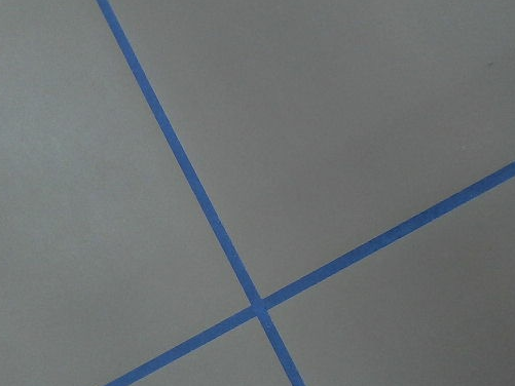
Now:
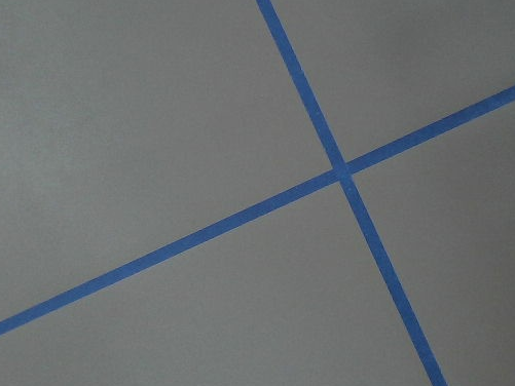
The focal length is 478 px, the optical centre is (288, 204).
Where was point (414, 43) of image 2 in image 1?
[315, 185]
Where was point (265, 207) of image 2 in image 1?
[195, 343]
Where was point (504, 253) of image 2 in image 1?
[414, 379]
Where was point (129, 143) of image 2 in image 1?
[76, 289]
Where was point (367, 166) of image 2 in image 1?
[282, 301]
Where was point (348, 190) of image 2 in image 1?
[266, 324]
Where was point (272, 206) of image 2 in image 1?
[201, 342]
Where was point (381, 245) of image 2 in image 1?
[301, 376]
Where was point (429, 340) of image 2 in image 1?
out of view
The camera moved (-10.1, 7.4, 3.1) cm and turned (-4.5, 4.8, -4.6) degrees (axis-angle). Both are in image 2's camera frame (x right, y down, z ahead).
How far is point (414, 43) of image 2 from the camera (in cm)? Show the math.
Same point in image 1: (315, 185)
Lens distortion: small
Corrected for the turn = (315, 185) rotated by (4.5, -4.8, 4.6) degrees = (278, 148)
Shift in x = 278 − 414 = -136 px
Pixels from centre = 278 − 288 = -10 px
Depth = (focal length × move right − pixels from centre × move ahead) / shift = (478 × (-10.1) − (-10) × 3.1) / (-136) = (-4827.8 − (-31)) / (-136) = -4796.8 / (-136) = 35.3 cm
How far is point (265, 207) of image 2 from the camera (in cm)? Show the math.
Same point in image 1: (195, 343)
Lens distortion: small
Corrected for the turn = (195, 343) rotated by (4.5, -4.8, 4.6) degrees = (145, 296)
Shift in x = 145 − 265 = -120 px
Pixels from centre = 145 − 288 = -143 px
Depth = (focal length × move right − pixels from centre × move ahead) / shift = (478 × (-10.1) − (-143) × 3.1) / (-120) = (-4827.8 − (-443.3)) / (-120) = -4384.5 / (-120) = 36.5 cm
